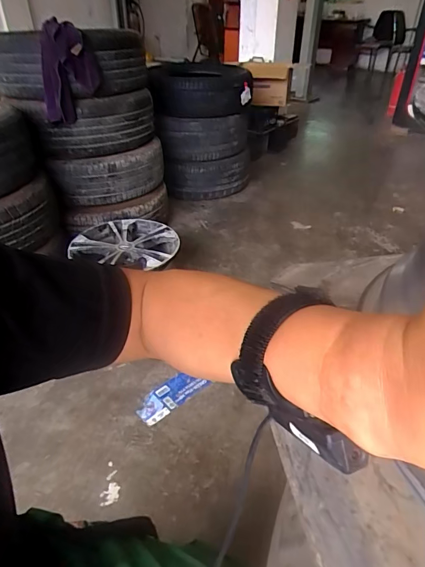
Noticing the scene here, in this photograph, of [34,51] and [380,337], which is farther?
[34,51]

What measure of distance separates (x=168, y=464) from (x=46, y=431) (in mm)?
354

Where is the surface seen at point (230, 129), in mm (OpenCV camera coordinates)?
(93, -819, 2055)

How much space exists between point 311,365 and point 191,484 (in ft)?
2.913

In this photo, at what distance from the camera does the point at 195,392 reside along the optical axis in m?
1.172

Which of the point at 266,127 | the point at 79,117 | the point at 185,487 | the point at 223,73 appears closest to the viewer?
the point at 185,487

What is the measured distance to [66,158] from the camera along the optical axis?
1.589 meters

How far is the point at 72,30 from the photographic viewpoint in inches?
54.41

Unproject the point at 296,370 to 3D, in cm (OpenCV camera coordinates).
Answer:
(4.3, 4.5, 19.9)

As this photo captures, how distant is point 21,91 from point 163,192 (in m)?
0.716

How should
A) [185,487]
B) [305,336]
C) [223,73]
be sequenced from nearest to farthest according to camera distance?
[305,336] < [185,487] < [223,73]

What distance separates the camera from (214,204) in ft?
7.332

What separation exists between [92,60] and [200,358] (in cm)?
154.0

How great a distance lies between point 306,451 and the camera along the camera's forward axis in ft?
0.959

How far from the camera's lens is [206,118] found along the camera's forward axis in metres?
1.968

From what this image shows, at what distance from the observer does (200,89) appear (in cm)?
188.7

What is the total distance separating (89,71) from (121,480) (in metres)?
1.401

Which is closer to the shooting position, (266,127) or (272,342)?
(272,342)

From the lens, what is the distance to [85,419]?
3.599 feet

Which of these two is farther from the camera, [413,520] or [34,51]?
[34,51]

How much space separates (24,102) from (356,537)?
5.704ft

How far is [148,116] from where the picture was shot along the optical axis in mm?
1701

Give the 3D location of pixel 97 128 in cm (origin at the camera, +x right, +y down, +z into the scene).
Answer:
(-46.4, -62.5, 155.7)
